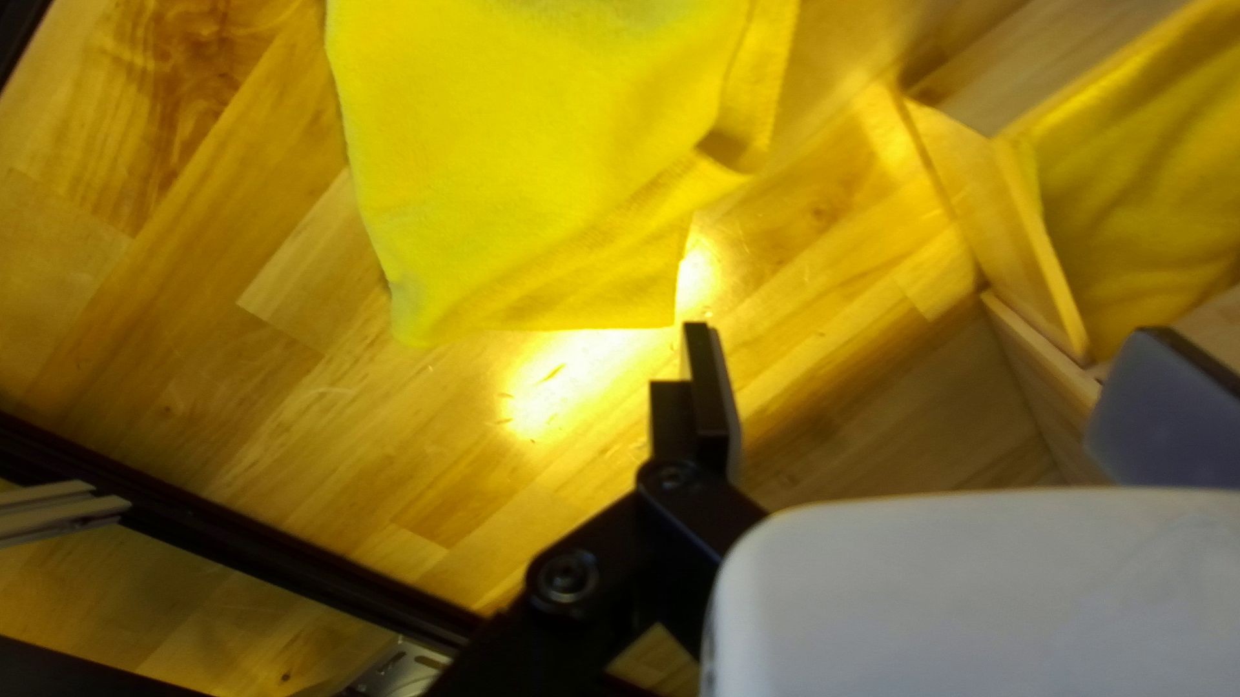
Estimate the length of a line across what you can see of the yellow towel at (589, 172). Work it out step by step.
Real size ≈ 15.7 cm
Edge pixels: (352, 172), (750, 172)
Size in the image = 750 - 352 = 398 px
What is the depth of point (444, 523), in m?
0.417
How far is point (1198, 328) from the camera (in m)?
0.282
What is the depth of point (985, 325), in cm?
39.0
